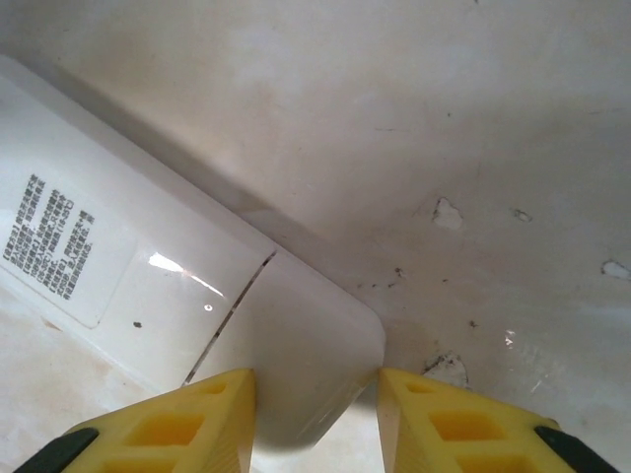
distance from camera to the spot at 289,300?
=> 3.4in.
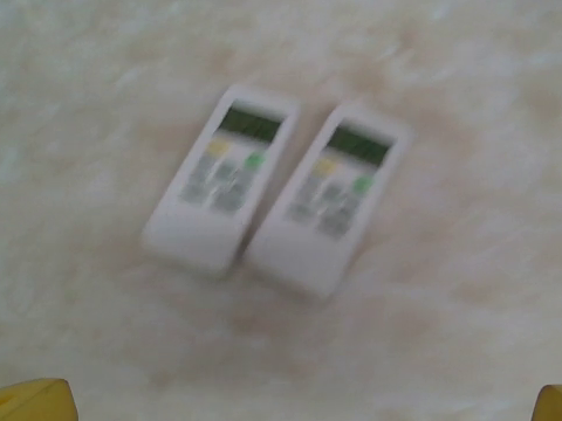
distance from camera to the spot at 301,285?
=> 10.5in.
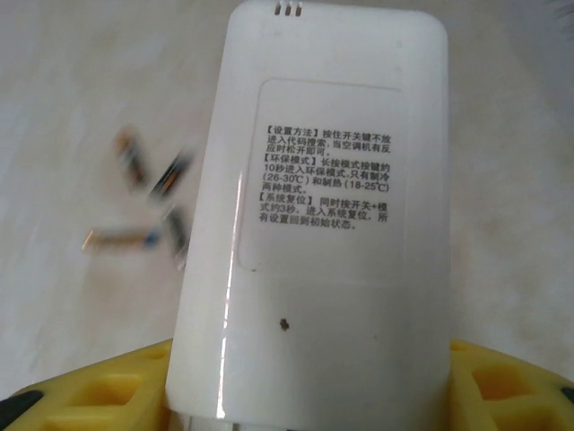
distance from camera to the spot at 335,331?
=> 2.5in.
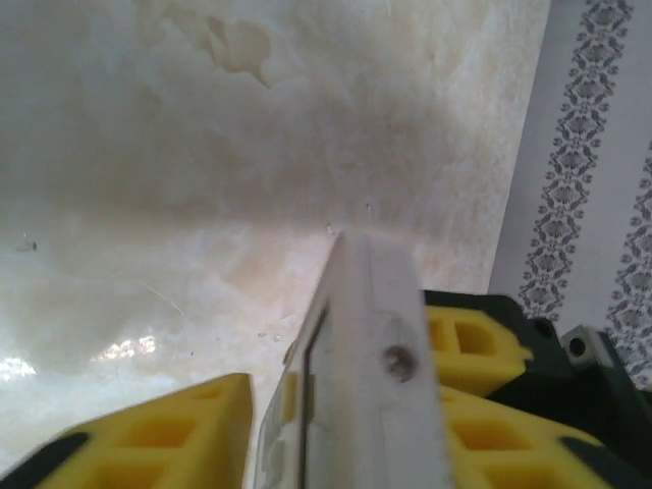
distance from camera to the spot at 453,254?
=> 19.7in.
